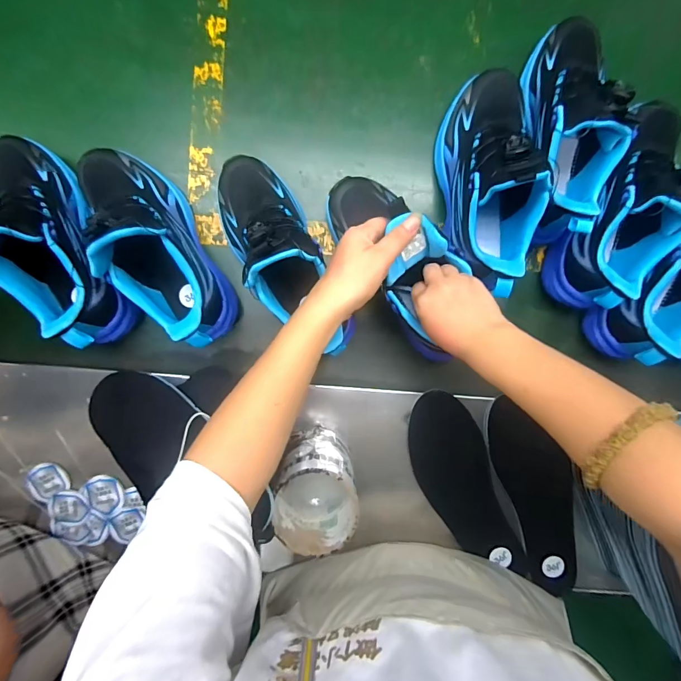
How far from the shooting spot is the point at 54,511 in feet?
1.518

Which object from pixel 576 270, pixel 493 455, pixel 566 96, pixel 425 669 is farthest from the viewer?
pixel 493 455

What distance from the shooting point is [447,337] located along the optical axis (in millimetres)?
345

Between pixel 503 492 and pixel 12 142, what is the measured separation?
67.9cm

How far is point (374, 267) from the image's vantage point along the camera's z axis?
32.8cm

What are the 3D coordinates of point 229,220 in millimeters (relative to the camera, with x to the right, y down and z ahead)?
(-120, -131, 419)

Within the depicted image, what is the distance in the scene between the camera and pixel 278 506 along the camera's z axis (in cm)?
38.6

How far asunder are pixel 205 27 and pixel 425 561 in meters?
0.652

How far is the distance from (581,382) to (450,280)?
13.8 cm

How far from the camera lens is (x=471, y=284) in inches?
13.76

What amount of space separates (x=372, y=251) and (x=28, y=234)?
30.7 centimetres

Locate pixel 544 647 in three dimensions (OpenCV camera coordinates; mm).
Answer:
(118, 178, 224)

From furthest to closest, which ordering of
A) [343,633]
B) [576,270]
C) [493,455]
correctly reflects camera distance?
[493,455] → [576,270] → [343,633]

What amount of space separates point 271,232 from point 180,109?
24.7 cm

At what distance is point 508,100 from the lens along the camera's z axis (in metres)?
0.408

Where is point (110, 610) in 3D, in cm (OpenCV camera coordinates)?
(-13.1, 15.3, 21.9)

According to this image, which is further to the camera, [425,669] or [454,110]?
[454,110]

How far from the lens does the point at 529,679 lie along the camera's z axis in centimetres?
20.3

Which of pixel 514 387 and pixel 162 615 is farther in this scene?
pixel 514 387

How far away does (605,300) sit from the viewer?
39.1cm

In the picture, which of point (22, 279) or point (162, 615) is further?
point (22, 279)

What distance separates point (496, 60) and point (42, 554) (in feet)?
2.555

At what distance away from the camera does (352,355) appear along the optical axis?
492mm
